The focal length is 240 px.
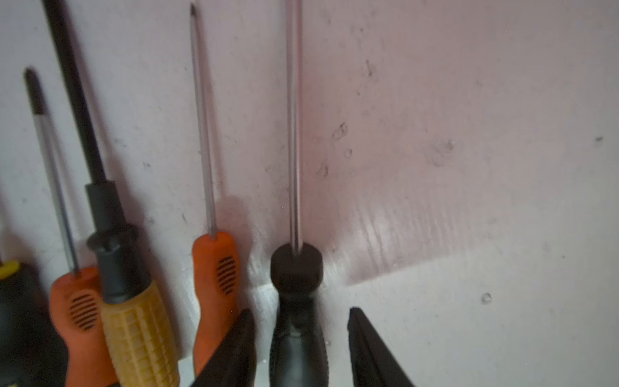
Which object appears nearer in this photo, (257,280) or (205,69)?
(205,69)

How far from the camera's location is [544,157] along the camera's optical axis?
8.9 cm

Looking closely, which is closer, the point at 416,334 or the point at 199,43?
the point at 199,43

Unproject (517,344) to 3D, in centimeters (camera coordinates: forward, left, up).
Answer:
(11.9, -10.1, -6.8)

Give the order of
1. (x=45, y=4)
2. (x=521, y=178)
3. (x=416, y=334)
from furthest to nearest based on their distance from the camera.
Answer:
(x=416, y=334) → (x=521, y=178) → (x=45, y=4)

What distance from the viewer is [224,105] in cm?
8.1

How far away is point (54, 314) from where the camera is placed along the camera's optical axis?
0.301 ft

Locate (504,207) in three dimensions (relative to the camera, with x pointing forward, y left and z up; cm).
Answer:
(9.5, -7.7, -0.5)

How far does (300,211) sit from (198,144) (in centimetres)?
4.5

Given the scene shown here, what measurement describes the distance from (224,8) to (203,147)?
42 mm

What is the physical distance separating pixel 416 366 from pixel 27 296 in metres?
0.18

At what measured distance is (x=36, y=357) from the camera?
10.0 cm

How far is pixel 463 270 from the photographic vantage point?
104 mm

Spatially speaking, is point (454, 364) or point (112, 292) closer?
point (112, 292)

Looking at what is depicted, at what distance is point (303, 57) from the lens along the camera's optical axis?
7.7 cm

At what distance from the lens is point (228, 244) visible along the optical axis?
9.1 centimetres

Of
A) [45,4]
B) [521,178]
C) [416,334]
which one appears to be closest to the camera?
[45,4]

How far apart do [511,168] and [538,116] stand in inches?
0.72

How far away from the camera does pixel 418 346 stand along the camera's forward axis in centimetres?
11.8

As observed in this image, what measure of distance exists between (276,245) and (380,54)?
0.08 m

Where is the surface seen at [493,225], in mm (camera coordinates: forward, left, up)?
(97, -74, -12)

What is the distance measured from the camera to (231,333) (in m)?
0.08

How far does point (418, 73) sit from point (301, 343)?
0.10 metres
